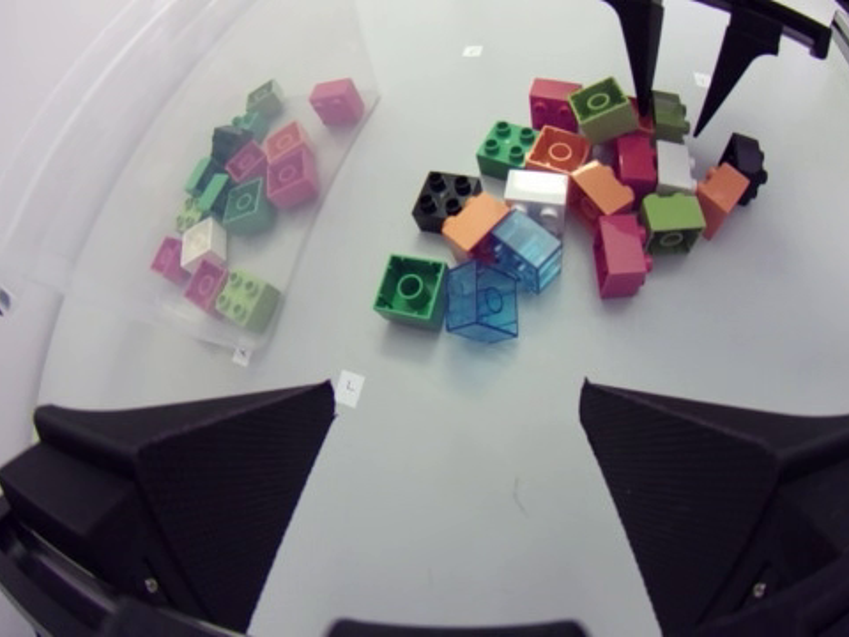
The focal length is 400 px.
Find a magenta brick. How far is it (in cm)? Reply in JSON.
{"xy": [336, 99], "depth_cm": 24.3}
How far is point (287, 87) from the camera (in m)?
0.19
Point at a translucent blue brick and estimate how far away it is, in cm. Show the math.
Location: (481, 315)
Opposite edges: (448, 301), (515, 301)
Apparent size = 515 - 448 = 67 px
True size ≈ 3.3 cm
Distance from the camera = focal length · true size / apparent size = 400 · 3.3 / 67 = 19.7 cm
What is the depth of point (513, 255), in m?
0.19
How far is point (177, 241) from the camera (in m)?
0.15
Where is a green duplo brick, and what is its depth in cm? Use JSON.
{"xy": [600, 103], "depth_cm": 20.2}
